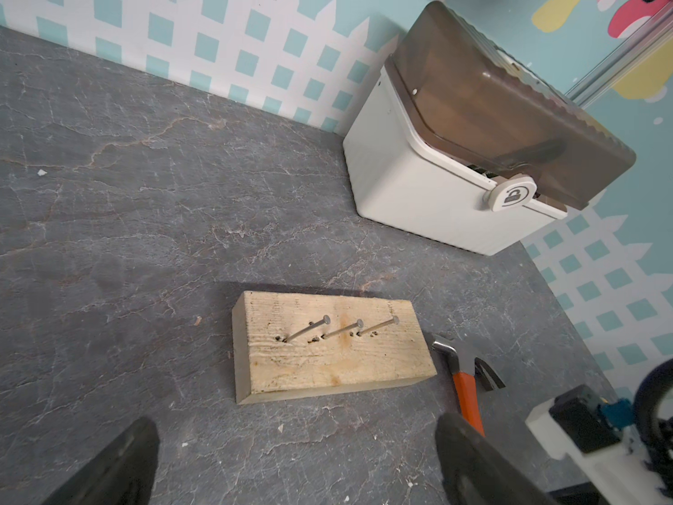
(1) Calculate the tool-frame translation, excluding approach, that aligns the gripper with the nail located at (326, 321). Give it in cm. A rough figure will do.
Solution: right 3 centimeters and down 8 centimeters
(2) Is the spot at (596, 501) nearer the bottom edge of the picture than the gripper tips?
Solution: yep
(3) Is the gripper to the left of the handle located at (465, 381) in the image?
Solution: yep
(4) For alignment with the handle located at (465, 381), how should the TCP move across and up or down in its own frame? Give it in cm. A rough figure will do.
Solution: right 20 centimeters and down 19 centimeters
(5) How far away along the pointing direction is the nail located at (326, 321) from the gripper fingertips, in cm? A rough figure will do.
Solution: 16 centimeters
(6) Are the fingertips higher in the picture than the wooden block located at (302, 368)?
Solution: nope
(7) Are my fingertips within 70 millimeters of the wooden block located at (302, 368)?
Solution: nope
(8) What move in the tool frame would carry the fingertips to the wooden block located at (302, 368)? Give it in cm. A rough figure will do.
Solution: right 1 centimeter, down 10 centimeters and forward 12 centimeters
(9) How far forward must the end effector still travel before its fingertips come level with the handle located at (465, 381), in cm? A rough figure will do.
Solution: 20 centimeters
